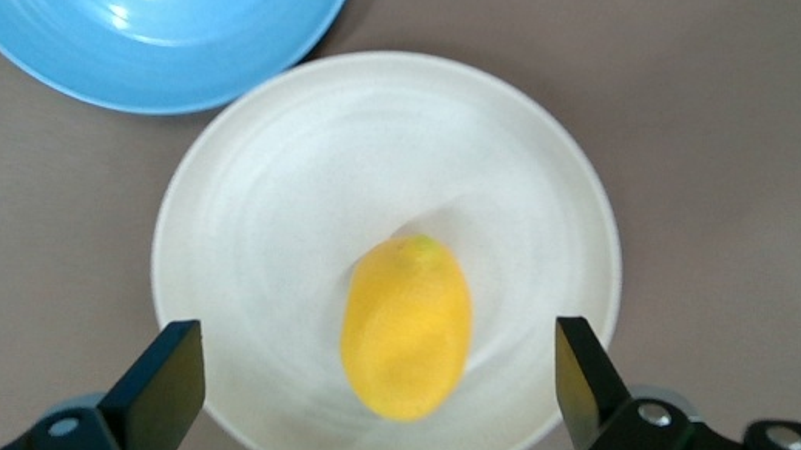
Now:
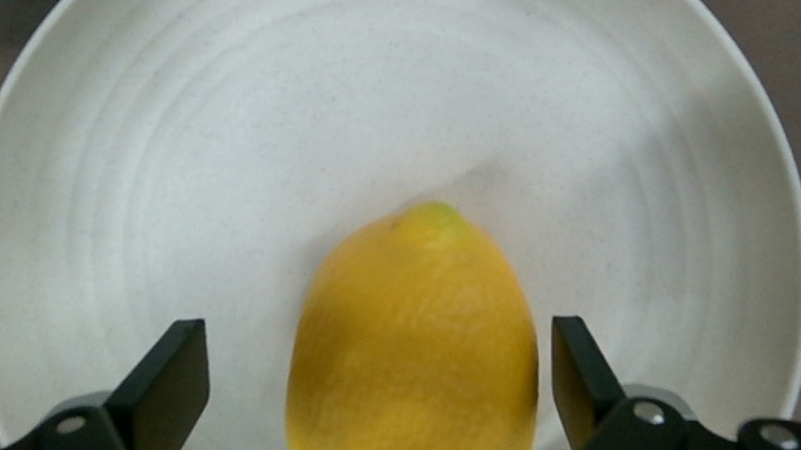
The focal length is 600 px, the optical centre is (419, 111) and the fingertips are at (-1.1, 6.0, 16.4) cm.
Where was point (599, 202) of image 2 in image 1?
[514, 229]
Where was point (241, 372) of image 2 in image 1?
[301, 320]
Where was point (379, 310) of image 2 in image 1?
[392, 292]
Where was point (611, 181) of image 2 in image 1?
[521, 218]
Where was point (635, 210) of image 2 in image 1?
[533, 235]
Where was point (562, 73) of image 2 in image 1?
[495, 158]
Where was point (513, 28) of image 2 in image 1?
[468, 131]
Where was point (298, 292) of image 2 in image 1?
[338, 275]
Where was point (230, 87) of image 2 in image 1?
[301, 157]
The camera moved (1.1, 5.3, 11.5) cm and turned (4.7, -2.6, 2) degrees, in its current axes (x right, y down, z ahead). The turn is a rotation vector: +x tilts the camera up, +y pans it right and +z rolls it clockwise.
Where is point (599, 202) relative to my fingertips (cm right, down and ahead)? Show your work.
Match in image 1: (514, 229)
Lens distortion: small
Corrected for the turn = (514, 229) rotated by (-4.7, 2.6, -2) degrees = (549, 278)
Disparity in y = 278 − 202 = 76 px
Pixels from centre = 278 − 111 = 167 px
Depth = (focal length × move down − pixels from centre × move ahead) ÷ disparity = (600 × 5.3 − 167 × 11.5) ÷ 76 = (3180 − 1920.5) ÷ 76 = 1259.5 ÷ 76 = 16.6 cm
Right of the camera = (x − centre x) × depth ÷ focal length = (599 − 419) × 16.6 ÷ 600 = 5.0 cm
Down from the camera = (y − centre y) × depth ÷ focal length = (202 − 111) × 16.6 ÷ 600 = 2.5 cm
Offset = (right, down, depth) − fingertips = (5.0, 2.5, 16.6) − (-1.1, 6.0, 16.4) = (6.1, -3.5, 0.2) cm
Between the fingers? no
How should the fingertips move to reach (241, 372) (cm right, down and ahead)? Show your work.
Match in image 1: (301, 320)
Lens distortion: small
Corrected for the turn = (301, 320) rotated by (-4.7, 2.6, -2) degrees = (334, 379)
Disparity in x = 334 − 241 = 93 px
Pixels from centre = 334 − 419 = -85 px
Depth = (focal length × move right − pixels from centre × move ahead) ÷ disparity = (600 × 1.1 − (-85) × 11.5) ÷ 93 = (660 − (-977.5)) ÷ 93 = 1637.5 ÷ 93 = 17.6 cm
Right of the camera = (x − centre x) × depth ÷ focal length = (241 − 419) × 17.6 ÷ 600 = -5.2 cm
Down from the camera = (y − centre y) × depth ÷ focal length = (372 − 111) × 17.6 ÷ 600 = 7.7 cm
Offset = (right, down, depth) − fingertips = (-5.2, 7.7, 17.6) − (-1.1, 6.0, 16.4) = (-4.1, 1.7, 1.2) cm
Between the fingers? no
